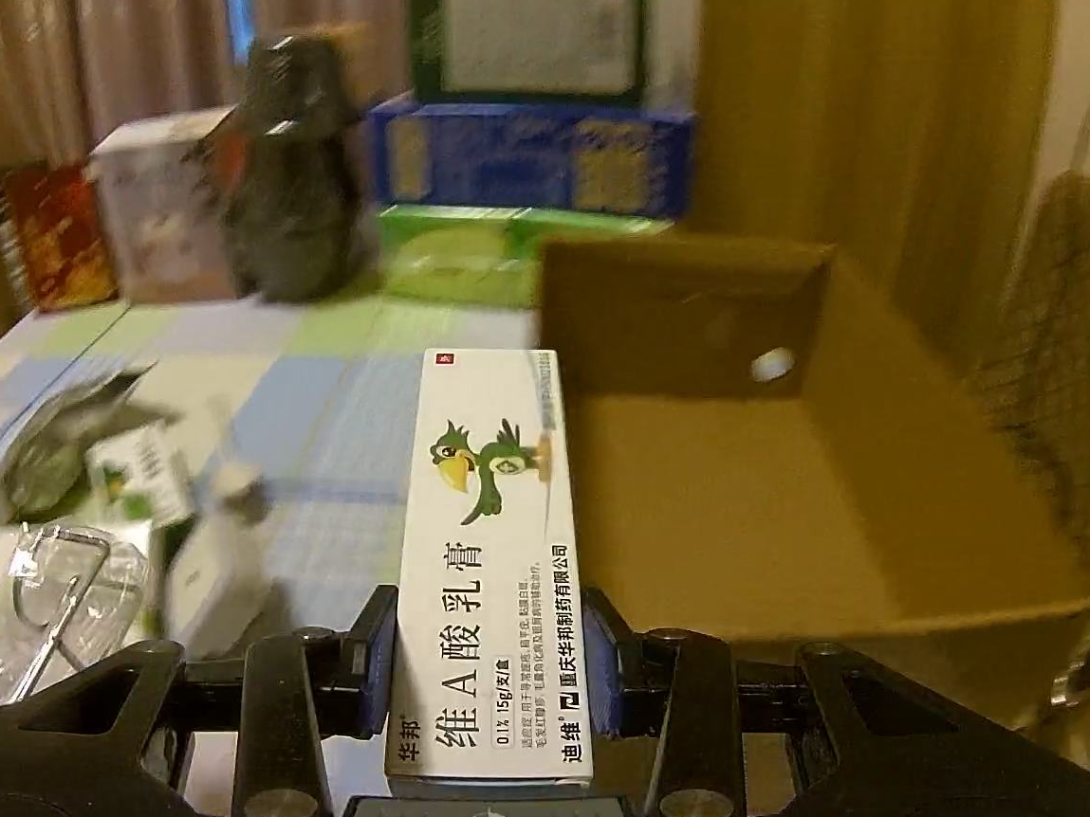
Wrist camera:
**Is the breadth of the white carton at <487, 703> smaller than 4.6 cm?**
Yes.

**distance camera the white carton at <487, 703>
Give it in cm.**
About 11.5 cm.

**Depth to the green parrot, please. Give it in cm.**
About 15.1 cm.

